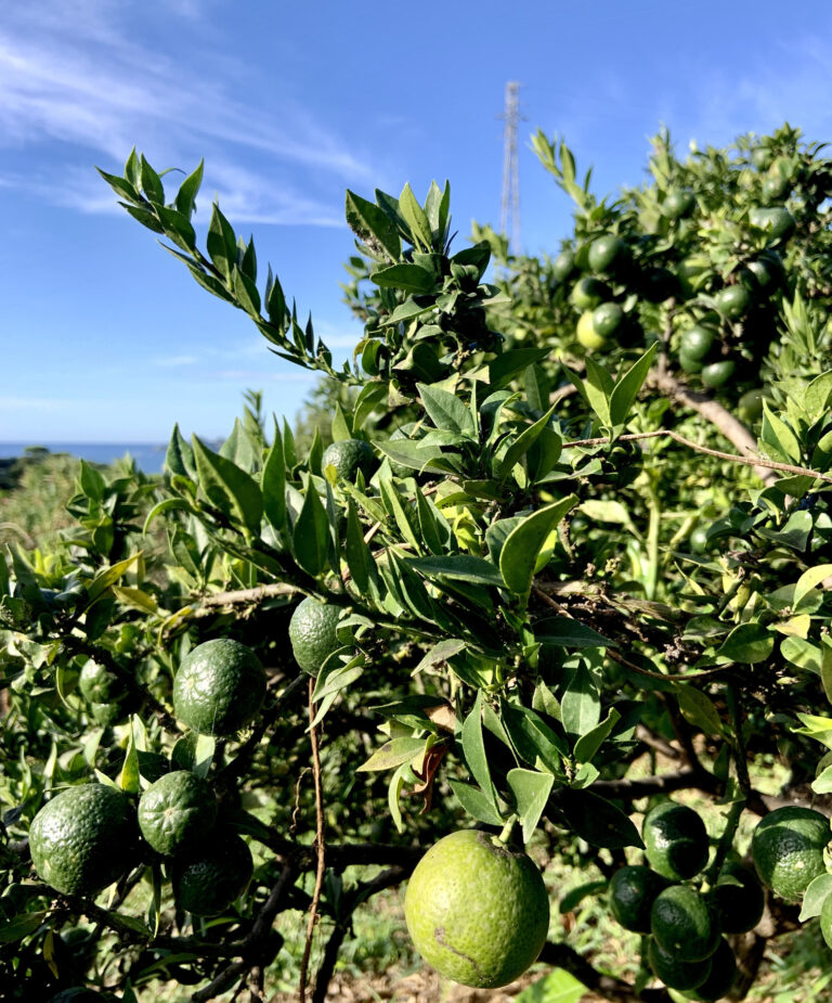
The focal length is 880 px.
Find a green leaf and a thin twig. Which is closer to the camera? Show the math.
Green leaf: pixel (478, 749), depth ≈ 39.9 cm
Thin twig: pixel (317, 847), depth ≈ 47.1 cm
Comparison: 39.9 < 47.1
Answer: green leaf
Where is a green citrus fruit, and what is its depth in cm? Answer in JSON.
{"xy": [477, 910], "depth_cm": 40.7}
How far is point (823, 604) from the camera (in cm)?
48.6
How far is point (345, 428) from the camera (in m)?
0.58
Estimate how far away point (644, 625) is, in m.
0.53
